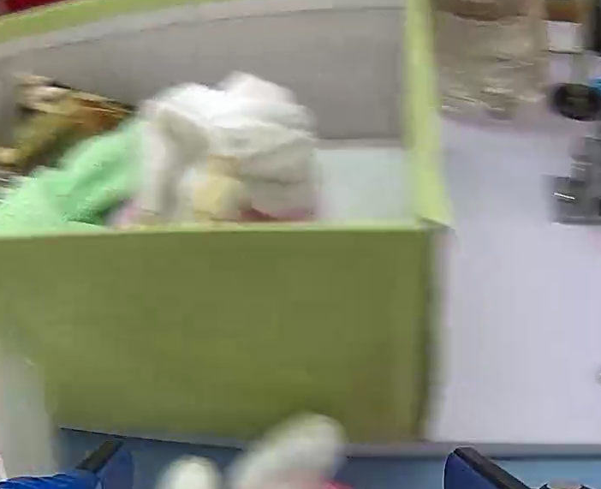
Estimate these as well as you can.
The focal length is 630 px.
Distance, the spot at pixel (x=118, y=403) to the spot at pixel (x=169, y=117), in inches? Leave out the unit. 3.4
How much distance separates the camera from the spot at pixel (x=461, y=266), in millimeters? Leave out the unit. 231
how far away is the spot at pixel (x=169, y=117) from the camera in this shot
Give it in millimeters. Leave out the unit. 166
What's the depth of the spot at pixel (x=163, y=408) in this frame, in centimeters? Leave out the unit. 18.2
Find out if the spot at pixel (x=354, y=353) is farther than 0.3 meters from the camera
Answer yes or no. No
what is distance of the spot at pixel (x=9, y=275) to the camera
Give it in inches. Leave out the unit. 5.8
